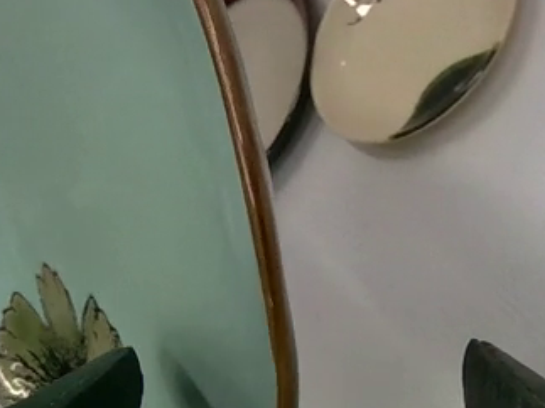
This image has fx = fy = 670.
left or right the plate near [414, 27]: Right
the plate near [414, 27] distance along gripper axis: 30.2 centimetres
